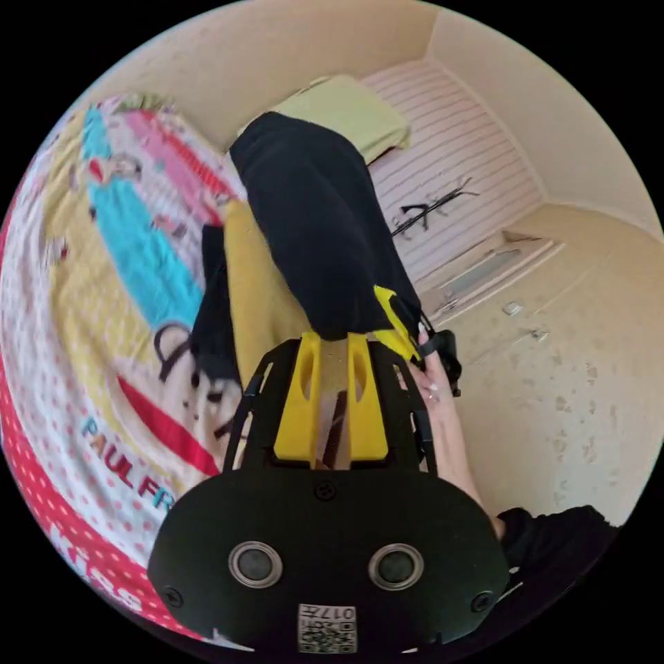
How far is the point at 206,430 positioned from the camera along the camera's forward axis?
0.531ft

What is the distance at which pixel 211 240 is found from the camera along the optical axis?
285 mm
